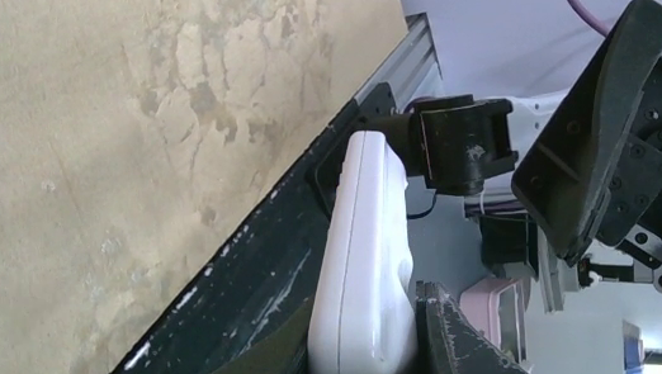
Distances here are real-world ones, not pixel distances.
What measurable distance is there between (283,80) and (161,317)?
21.6 centimetres

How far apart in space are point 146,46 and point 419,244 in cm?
42.9

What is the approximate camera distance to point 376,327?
10.0cm

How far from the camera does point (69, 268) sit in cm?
28.8

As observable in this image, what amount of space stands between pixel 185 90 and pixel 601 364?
3158 millimetres

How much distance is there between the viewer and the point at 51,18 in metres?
0.292

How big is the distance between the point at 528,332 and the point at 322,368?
92.7 cm

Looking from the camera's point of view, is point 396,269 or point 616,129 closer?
point 396,269

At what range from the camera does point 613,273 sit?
53.27 inches

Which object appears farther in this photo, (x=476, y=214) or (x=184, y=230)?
(x=476, y=214)

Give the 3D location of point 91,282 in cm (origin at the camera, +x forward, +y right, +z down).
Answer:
(29.8, -12.1, 4.9)

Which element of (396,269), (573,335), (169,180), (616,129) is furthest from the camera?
(573,335)

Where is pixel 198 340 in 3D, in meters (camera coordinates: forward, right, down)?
(0.354, -0.081, 0.096)

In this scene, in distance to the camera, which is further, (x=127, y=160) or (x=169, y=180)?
(x=169, y=180)

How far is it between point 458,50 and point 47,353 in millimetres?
646

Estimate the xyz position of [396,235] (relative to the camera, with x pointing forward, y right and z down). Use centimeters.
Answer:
(13.8, 1.7, 1.2)

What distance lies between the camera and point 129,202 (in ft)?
1.059

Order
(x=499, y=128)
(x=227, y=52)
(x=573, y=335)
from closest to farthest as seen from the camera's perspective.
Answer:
1. (x=227, y=52)
2. (x=499, y=128)
3. (x=573, y=335)

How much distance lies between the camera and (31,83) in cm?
28.0

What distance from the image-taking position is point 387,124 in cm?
52.4

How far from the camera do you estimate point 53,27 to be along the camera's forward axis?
0.292 m

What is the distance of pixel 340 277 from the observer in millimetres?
115

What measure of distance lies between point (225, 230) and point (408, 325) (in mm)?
291
